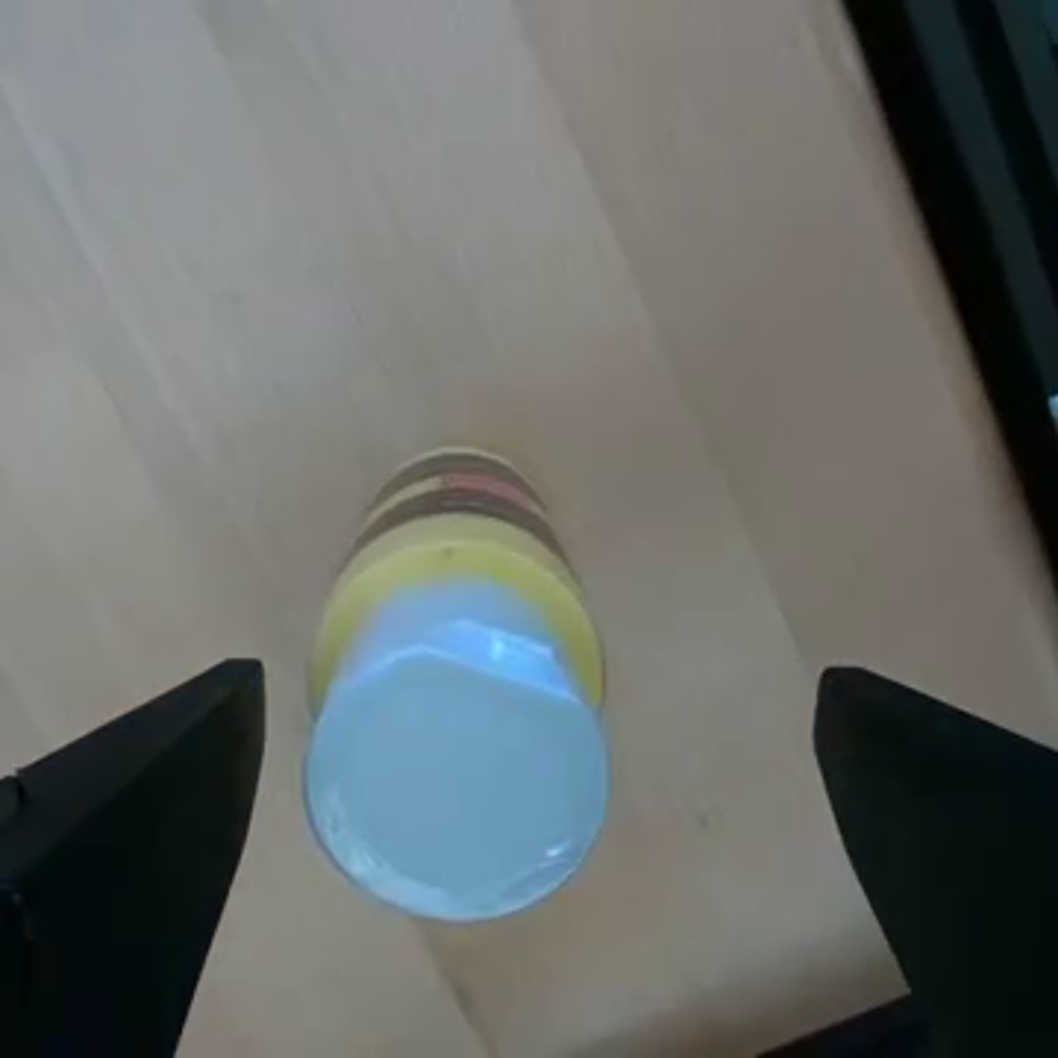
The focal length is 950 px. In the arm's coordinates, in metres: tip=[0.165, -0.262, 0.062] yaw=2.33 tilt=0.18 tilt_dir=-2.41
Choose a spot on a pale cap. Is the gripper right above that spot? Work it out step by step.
Pale cap: pixel (456, 721)
Spot straight below the gripper: (537, 703)
Error right in the picture ≈ -0.009 m
Error up in the picture ≈ 0.008 m
Picture right, in the arm's axes = (cos(yaw), sin(yaw)) = (cos(2.33), sin(2.33)) = (-0.688, 0.725)
Picture up, in the arm's axes = (-sin(yaw), cos(yaw)) = (-0.725, -0.688)
Move = error right × picture right + error up × picture up = -0.009 × (-0.688, 0.725) + 0.008 × (-0.725, -0.688) = (0.000, -0.012) m
Goal = tip + move = (0.165, -0.262) + (0.000, -0.012) = (0.165, -0.274) m
Distance to move = √(0.000² + (-0.012)²) = 0.012 m
Lined up (within 0.02 m)? 0.012 < 0.02, so yes
